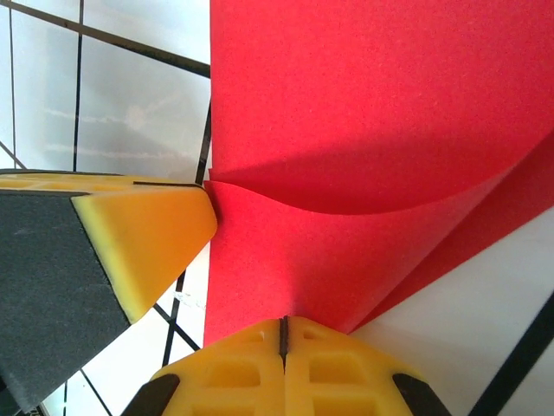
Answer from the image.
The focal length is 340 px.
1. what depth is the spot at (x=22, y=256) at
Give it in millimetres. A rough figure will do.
77 mm
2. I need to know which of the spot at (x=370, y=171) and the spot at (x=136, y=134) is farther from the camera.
the spot at (x=136, y=134)
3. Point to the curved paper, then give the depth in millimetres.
(x=363, y=113), 78 mm
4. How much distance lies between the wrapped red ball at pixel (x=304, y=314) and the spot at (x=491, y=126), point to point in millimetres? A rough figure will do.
not in the image
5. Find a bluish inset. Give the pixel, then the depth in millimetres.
no bluish inset in view
